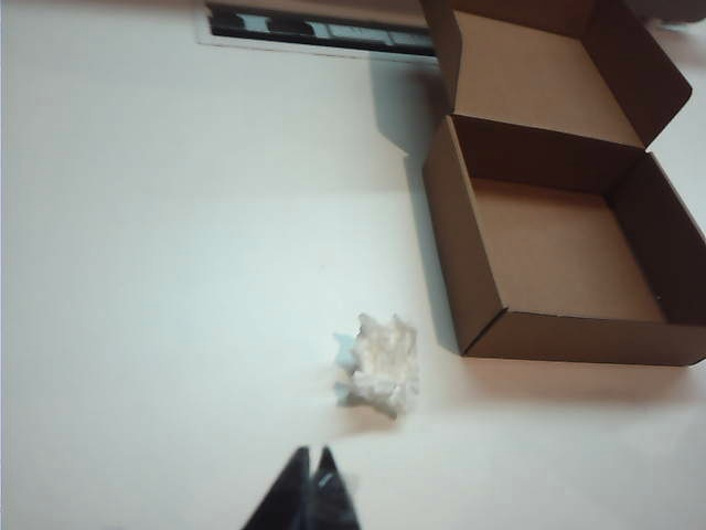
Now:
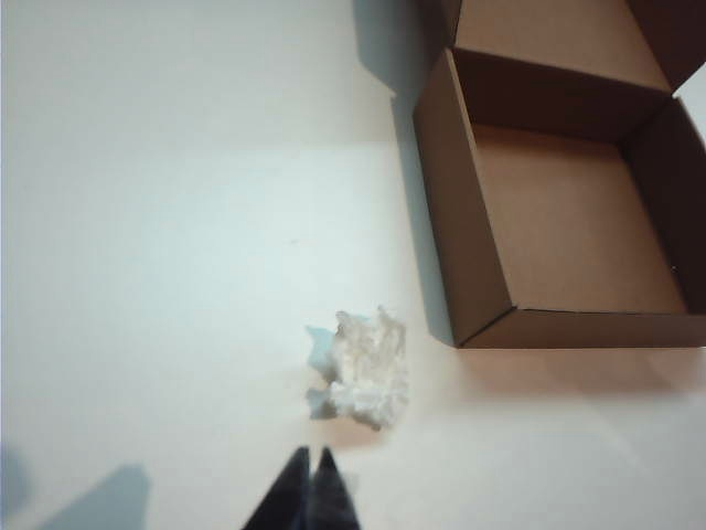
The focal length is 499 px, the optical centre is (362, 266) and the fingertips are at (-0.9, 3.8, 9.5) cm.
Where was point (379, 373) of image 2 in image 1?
[395, 368]
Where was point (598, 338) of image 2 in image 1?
[586, 348]
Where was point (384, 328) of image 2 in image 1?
[398, 332]
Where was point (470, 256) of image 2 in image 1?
[469, 275]
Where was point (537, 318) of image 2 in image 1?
[525, 320]
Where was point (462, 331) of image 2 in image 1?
[466, 340]
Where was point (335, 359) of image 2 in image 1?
[358, 354]
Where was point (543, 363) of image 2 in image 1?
[539, 373]
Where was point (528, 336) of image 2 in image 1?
[523, 343]
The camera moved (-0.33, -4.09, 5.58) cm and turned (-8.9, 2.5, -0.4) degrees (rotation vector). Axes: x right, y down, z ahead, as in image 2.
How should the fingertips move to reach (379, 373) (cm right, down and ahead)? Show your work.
Match in image 1: (395, 368)
Lens distortion: small
With the camera's turn undone = (395, 368) rotated by (8.9, -2.5, 0.4) degrees = (372, 289)
Parallax in y = 289 - 373 = -84 px
Pixels from centre = 289 - 266 = 23 px
Depth = (focal length · move down - pixels from centre · move ahead) / parallax = (499 · (-4.09) - 23 · 5.58) / (-84) = (-2040.91 - 128.34) / (-84) = -2169.25 / (-84) = 25.8 cm
Right of the camera = (x - centre x) · depth / focal length = (379 - 362) · 25.8 / 499 = 0.9 cm
Down from the camera = (y - centre y) · depth / focal length = (373 - 266) · 25.8 / 499 = 5.5 cm
Offset = (right, down, depth) - fingertips = (0.9, 5.5, 25.8) - (-0.9, 3.8, 9.5) = (1.8, 1.7, 16.3) cm
Between the fingers? no
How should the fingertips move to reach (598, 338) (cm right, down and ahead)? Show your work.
Match in image 1: (586, 348)
Lens distortion: small
With the camera's turn undone = (586, 348) rotated by (8.9, -2.5, 0.4) degrees = (557, 270)
Parallax in y = 270 - 338 = -68 px
Pixels from centre = 270 - 266 = 4 px
Depth = (focal length · move down - pixels from centre · move ahead) / parallax = (499 · (-4.09) - 4 · 5.58) / (-68) = (-2040.91 - 22.32) / (-68) = -2063.23 / (-68) = 30.3 cm
Right of the camera = (x - centre x) · depth / focal length = (598 - 362) · 30.3 / 499 = 14.3 cm
Down from the camera = (y - centre y) · depth / focal length = (338 - 266) · 30.3 / 499 = 4.4 cm
Offset = (right, down, depth) - fingertips = (14.3, 4.4, 30.3) - (-0.9, 3.8, 9.5) = (15.2, 0.6, 20.8) cm
Between the fingers? no
